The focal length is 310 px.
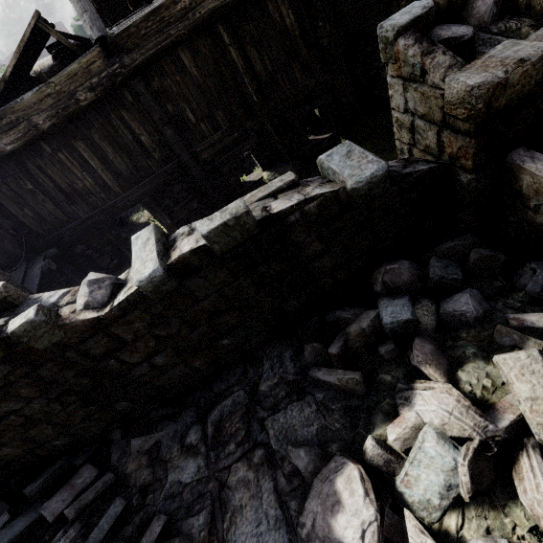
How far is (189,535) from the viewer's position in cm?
363

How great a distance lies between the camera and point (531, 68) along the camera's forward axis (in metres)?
2.61

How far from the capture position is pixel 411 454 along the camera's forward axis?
2.84 m

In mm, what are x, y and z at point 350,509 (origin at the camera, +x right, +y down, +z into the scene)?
(693, 2105, 2830)

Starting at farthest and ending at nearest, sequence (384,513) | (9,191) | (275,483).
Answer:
(9,191) → (275,483) → (384,513)

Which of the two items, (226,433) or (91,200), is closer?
(226,433)

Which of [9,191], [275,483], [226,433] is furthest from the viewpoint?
[9,191]

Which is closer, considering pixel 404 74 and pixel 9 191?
pixel 404 74

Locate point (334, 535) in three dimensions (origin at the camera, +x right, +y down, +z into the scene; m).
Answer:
(0.55, 2.33, 2.82)

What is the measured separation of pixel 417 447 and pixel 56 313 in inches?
148

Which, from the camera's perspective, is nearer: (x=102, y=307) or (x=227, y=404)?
(x=102, y=307)

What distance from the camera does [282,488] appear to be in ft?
11.7

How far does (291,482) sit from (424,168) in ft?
12.6

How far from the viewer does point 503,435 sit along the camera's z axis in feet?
8.30

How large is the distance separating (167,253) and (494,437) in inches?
134

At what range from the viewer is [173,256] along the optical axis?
10.3 ft

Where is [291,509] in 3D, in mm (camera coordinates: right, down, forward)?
(209, 2553, 3402)

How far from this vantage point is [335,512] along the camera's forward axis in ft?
9.48

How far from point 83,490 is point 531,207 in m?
6.52

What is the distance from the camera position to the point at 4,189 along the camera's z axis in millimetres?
7359

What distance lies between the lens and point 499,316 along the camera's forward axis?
10.7ft

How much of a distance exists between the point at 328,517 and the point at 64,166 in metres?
8.93

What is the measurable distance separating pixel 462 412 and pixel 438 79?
3050 mm
